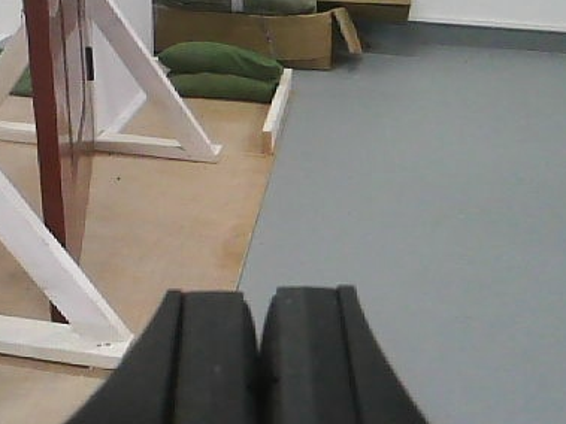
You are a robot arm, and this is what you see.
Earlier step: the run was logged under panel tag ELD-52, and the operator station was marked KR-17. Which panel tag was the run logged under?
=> ELD-52
what depth is the brown door seen at 56,51 at
=> Measured from the camera, the brown door seen at 56,51 is 1.33 m away.
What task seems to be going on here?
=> Possibly approaching or passing a door-like panel
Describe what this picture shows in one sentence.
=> A dark gripper points across a grey and tan floor, with white angled supports holding a reddish-brown upright panel on the left and green sandbag-like bags and a cardboard box at the back.
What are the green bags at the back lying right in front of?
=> An open cardboard box
What distance is the spot at pixel 135,320 from the camera at?
=> The spot at pixel 135,320 lies at roughly 1.57 m from the camera.
